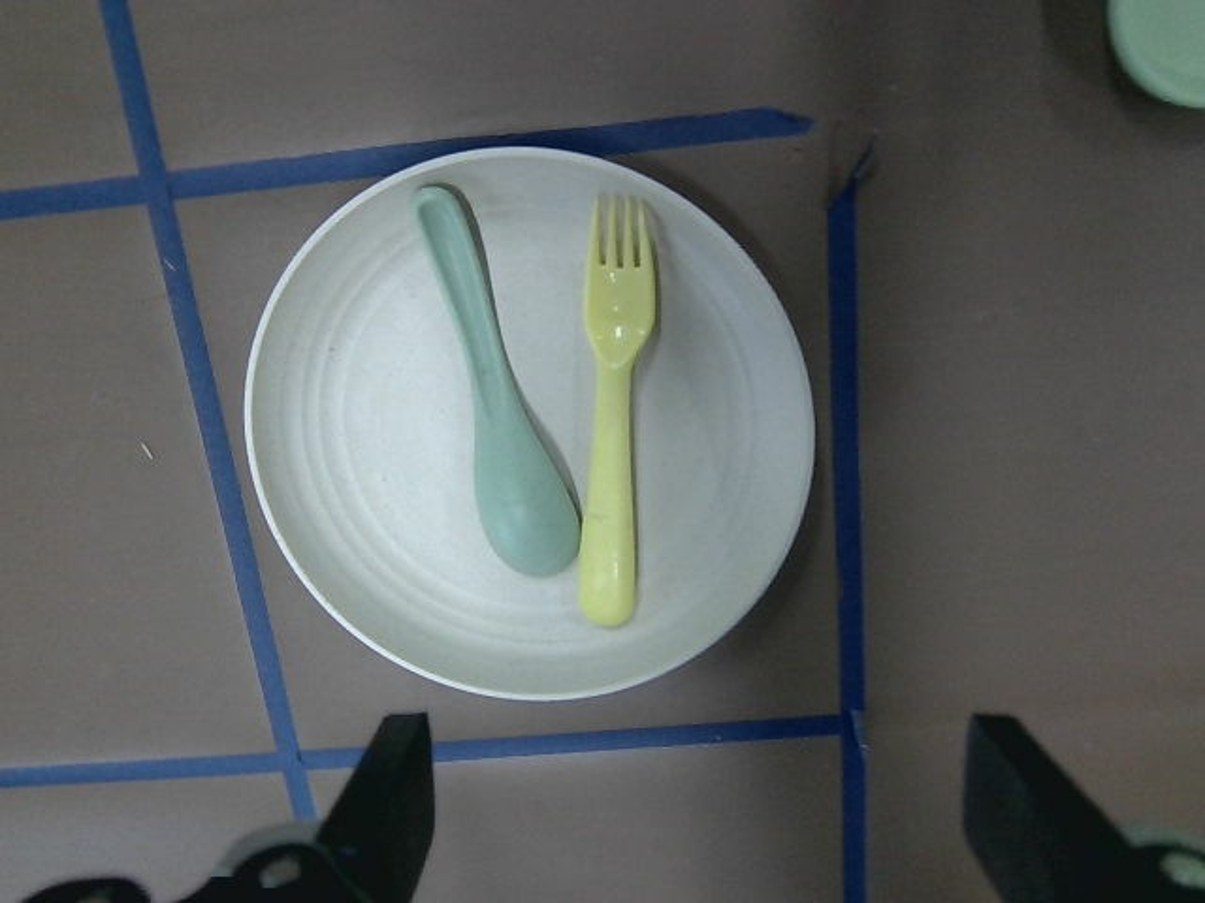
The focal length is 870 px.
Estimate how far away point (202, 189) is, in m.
0.310
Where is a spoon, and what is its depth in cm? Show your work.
Location: (524, 503)
Edges: (414, 200), (549, 575)
Span in the image = √((549 − 414)² + (575 − 200)²) = 399 px
Actual span ≈ 14.9 cm
Depth = focal length × actual span / span in the image = 870 × 14.9 / 399 = 32.5 cm
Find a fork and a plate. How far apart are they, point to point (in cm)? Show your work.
Fork: pixel (622, 268), depth ≈ 30.3 cm
Plate: pixel (358, 405), depth ≈ 32.6 cm
Difference across the image ≈ 10.8 cm
Depth difference = 32.6 − 30.3 = 2.3 cm
Total distance = √(difference across the image² + depth difference²) = √(10.8² + 2.3²) = 11.0 cm
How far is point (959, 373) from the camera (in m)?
0.322
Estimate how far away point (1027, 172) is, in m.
0.302
